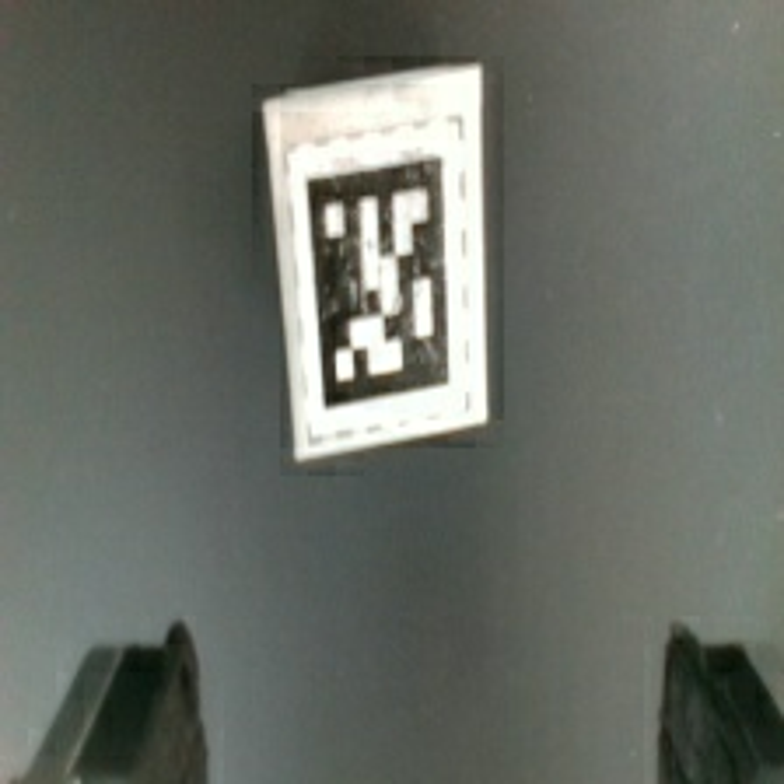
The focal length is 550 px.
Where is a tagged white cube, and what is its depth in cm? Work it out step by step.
Location: (376, 183)
Edge pixels: (282, 271), (481, 253)
Span in pixels = √((481 - 282)² + (271 - 253)²) = 200 px
Real span ≈ 3.0 cm
Distance from the camera = focal length · real span / span in pixels = 550 · 3.0 / 200 = 8.2 cm
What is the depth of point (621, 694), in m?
0.134
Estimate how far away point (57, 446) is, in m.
0.115
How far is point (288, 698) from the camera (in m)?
0.129
